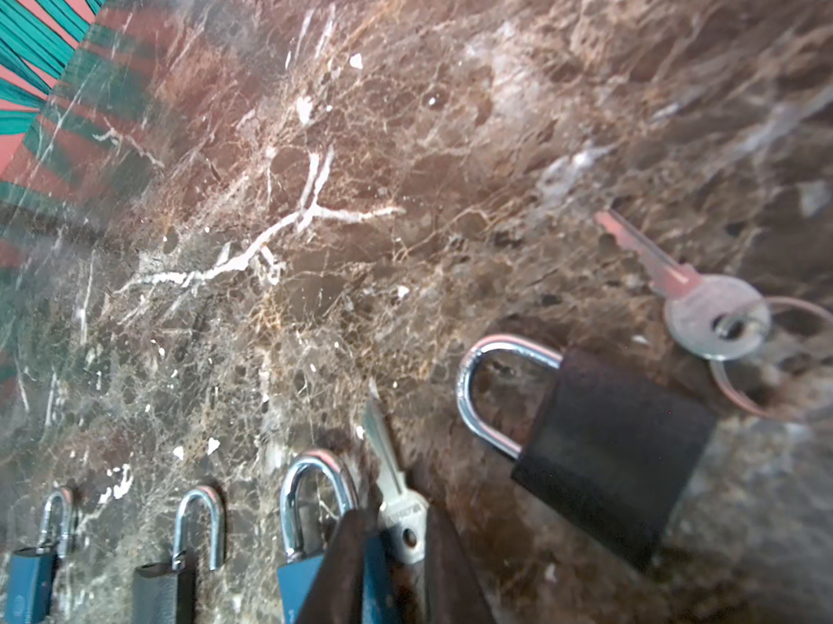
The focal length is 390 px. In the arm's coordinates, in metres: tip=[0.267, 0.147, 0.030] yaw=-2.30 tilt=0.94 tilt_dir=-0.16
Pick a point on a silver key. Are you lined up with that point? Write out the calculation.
Silver key: pixel (395, 487)
Where the gripper would land, going straight down: (425, 514)
Offset right in the image: about -0.010 m
Offset up in the image: about 0.006 m
Image right, in the arm's axes = (cos(yaw), sin(yaw)) = (cos(-2.30), sin(-2.30)) = (-0.666, -0.746)
Image up, in the arm's axes = (-sin(yaw), cos(yaw)) = (0.746, -0.666)
Move = offset right * image right + offset up * image up = -0.010 * (-0.666, -0.746) + 0.006 * (0.746, -0.666) = (0.011, 0.003) m
Goal = tip + move = (0.267, 0.147) + (0.011, 0.003) = (0.278, 0.150) m
Length of the move = sqrt(0.011^2 + 0.003^2) = 0.011 m
Lined up (within 0.02 m)? 0.011 < 0.02, so yes
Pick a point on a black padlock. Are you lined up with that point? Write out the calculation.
Black padlock: pixel (609, 457)
Where the gripper would land, going straight down: (425, 514)
Offset right in the image: about 0.049 m
Offset up in the image: about 0.017 m
Image right, in the arm's axes = (cos(yaw), sin(yaw)) = (cos(-2.30), sin(-2.30)) = (-0.666, -0.746)
Image up, in the arm's axes = (-sin(yaw), cos(yaw)) = (0.746, -0.666)
Move = offset right * image right + offset up * image up = 0.049 * (-0.666, -0.746) + 0.017 * (0.746, -0.666) = (-0.020, -0.048) m
Goal = tip + move = (0.267, 0.147) + (-0.020, -0.048) = (0.247, 0.099) m
Length of the move = sqrt((-0.020)^2 + (-0.048)^2) = 0.052 m
Lined up (within 0.02 m)? 0.052 >= 0.02, so no
